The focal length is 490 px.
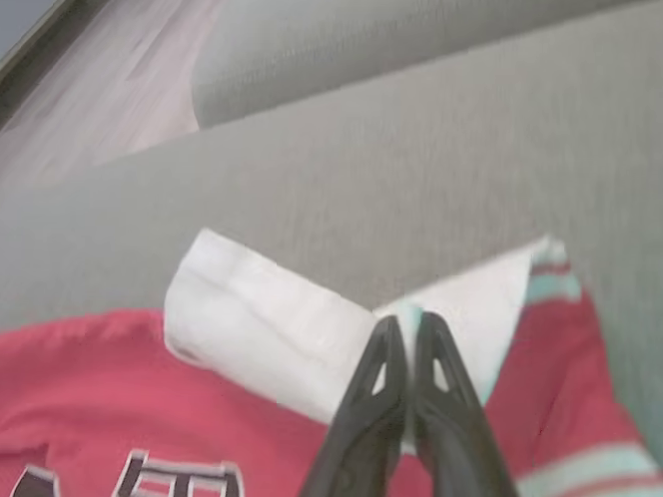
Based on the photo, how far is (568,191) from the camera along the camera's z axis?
0.645 ft

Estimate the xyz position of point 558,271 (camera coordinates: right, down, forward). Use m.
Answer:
(0.079, 0.008, 0.161)

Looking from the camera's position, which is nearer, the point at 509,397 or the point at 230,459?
the point at 509,397

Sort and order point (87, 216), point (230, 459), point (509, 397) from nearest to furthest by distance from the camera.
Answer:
point (509, 397) < point (230, 459) < point (87, 216)

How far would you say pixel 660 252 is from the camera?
0.526 ft

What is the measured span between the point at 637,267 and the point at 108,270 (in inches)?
12.22

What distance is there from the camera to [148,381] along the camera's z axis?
9.31 inches

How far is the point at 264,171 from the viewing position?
0.330m

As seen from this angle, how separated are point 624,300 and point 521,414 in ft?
0.183

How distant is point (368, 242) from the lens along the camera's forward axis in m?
0.236

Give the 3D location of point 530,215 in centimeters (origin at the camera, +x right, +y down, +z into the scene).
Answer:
(8.3, -1.4, 19.8)

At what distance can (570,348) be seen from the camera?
0.481 ft

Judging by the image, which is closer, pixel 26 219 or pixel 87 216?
pixel 87 216

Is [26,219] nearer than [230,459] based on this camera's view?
No

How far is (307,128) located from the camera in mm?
341

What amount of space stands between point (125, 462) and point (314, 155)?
193 mm

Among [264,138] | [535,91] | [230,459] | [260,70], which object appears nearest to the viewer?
[230,459]

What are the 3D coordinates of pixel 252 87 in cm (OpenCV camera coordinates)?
(-8.4, -17.5, 57.1)

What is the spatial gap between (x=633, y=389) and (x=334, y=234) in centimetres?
15.3

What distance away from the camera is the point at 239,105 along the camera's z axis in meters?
0.586

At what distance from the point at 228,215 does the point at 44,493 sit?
171mm

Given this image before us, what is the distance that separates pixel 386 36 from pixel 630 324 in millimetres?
409

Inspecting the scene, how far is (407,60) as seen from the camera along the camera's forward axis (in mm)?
487
